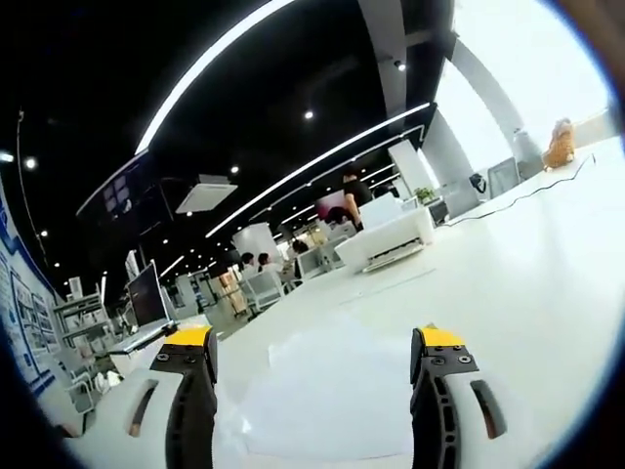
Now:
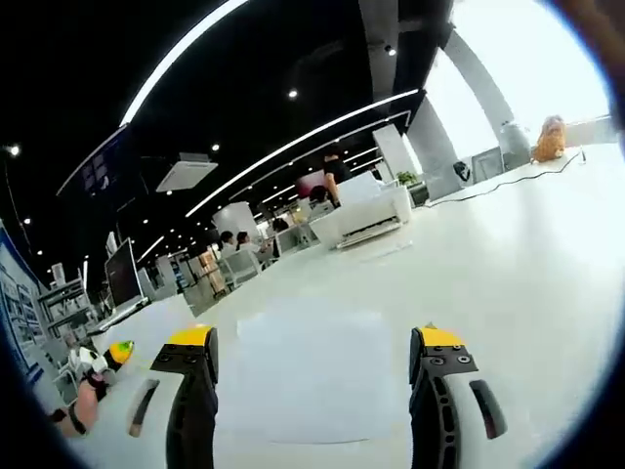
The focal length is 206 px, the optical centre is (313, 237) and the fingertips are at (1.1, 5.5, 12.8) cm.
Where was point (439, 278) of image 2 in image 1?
[464, 302]
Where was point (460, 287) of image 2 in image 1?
[482, 310]
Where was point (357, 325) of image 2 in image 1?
[375, 347]
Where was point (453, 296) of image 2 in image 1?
[476, 319]
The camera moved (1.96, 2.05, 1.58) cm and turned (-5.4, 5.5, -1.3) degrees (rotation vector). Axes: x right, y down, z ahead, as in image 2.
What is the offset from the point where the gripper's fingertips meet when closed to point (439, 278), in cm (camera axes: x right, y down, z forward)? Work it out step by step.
Same point in image 1: (464, 302)
Lens distortion: too large to triangulate
Depth by eye ≈ 27.1 cm
Right of the camera ≈ 19.6 cm
Down from the camera ≈ 6.4 cm
From the fingertips = (right, down, depth) - fingertips = (19.6, 6.4, 27.1) - (1.1, 5.5, 12.8) = (18.5, 0.9, 14.3) cm
Between the fingers? no
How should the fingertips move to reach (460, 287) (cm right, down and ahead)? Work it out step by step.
Same point in image 1: (482, 310)
Lens distortion: too large to triangulate
Depth by eye ≈ 22.0 cm
Right of the camera ≈ 19.9 cm
Down from the camera ≈ 6.8 cm
From the fingertips = (right, down, depth) - fingertips = (19.9, 6.8, 22.0) - (1.1, 5.5, 12.8) = (18.8, 1.3, 9.2) cm
Between the fingers? no
